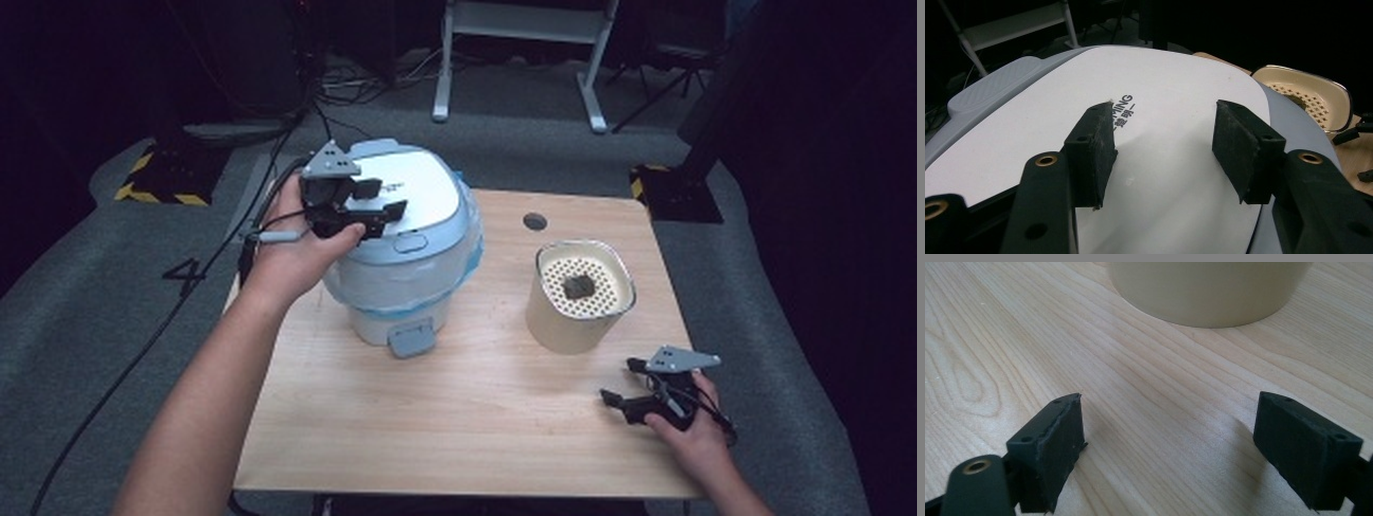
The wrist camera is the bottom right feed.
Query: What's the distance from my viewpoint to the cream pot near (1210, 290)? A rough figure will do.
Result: Around 11 cm.
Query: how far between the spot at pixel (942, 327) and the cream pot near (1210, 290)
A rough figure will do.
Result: Around 16 cm.
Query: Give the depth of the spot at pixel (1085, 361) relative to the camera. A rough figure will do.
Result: Around 12 cm.
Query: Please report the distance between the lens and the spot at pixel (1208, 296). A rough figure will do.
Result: Around 12 cm.
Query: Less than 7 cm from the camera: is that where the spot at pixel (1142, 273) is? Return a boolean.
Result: False
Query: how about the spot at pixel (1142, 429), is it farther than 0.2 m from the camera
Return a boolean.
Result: False
